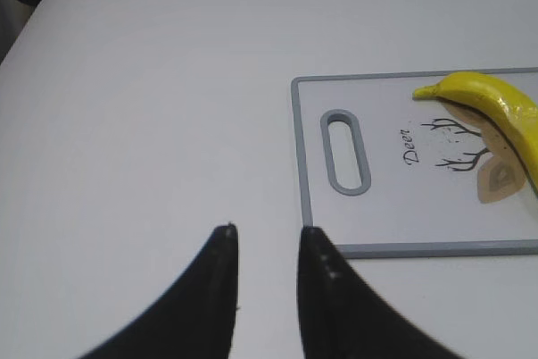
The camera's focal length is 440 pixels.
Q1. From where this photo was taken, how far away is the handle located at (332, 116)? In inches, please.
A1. 18.6 inches

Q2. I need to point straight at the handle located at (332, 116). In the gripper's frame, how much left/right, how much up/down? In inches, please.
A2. 2.9 inches to the right and 2.6 inches down

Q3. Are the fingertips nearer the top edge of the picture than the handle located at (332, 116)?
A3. no

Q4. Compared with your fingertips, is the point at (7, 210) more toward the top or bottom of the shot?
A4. top

